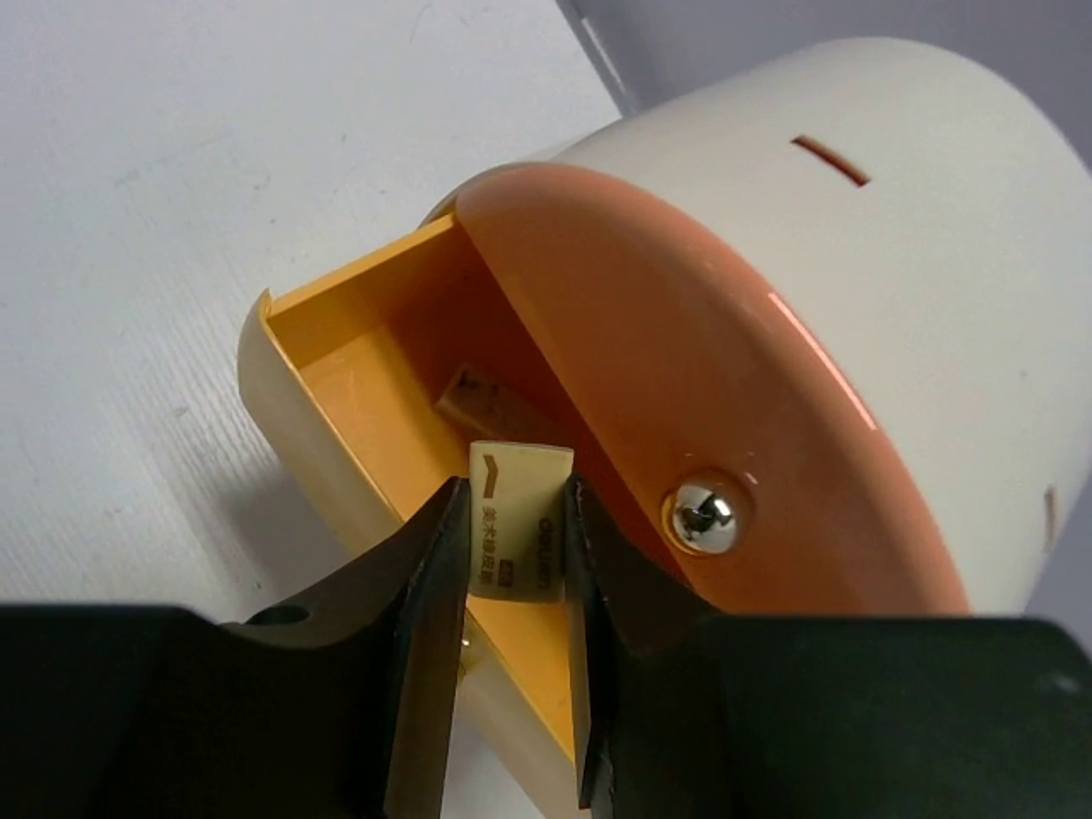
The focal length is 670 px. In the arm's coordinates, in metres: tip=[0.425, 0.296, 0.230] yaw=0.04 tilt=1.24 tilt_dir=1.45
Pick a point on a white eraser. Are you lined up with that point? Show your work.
White eraser: at (519, 528)
Spot straight below the gripper: (518, 493)
Gap right in the picture ~ -0.003 m
Gap up in the picture ~ -0.009 m
Picture right, in the arm's axes = (cos(yaw), sin(yaw)) = (cos(0.04), sin(0.04)) = (0.999, 0.040)
Picture up, in the arm's axes = (-sin(yaw), cos(yaw)) = (-0.040, 0.999)
Move = gap right * picture right + gap up * picture up = -0.003 * (0.999, 0.040) + (-0.009) * (-0.040, 0.999) = (-0.003, -0.009) m
Target = tip + move = (0.425, 0.296) + (-0.003, -0.009) = (0.422, 0.287) m
Length of the move = sqrt((-0.003)**2 + (-0.009)**2) = 0.009 m
Lined up (within 0.02 m)? 0.009 < 0.02, so yes
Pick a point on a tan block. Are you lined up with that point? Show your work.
Tan block: at (485, 406)
Spot straight below the gripper: (518, 493)
Gap right in the picture ~ 0.026 m, after correcting for the viewing angle (in raw pixels, the point is left of the landing spot)
Gap up in the picture ~ 0.054 m
Picture right, in the arm's axes = (cos(yaw), sin(yaw)) = (cos(0.04), sin(0.04)) = (0.999, 0.040)
Picture up, in the arm's axes = (-sin(yaw), cos(yaw)) = (-0.040, 0.999)
Move = gap right * picture right + gap up * picture up = 0.026 * (0.999, 0.040) + 0.054 * (-0.040, 0.999) = (0.024, 0.055) m
Target = tip + move = (0.425, 0.296) + (0.024, 0.055) = (0.449, 0.351) m
Length of the move = sqrt(0.024**2 + 0.055**2) = 0.060 m
Lined up (within 0.02 m)? 0.060 >= 0.02, so no
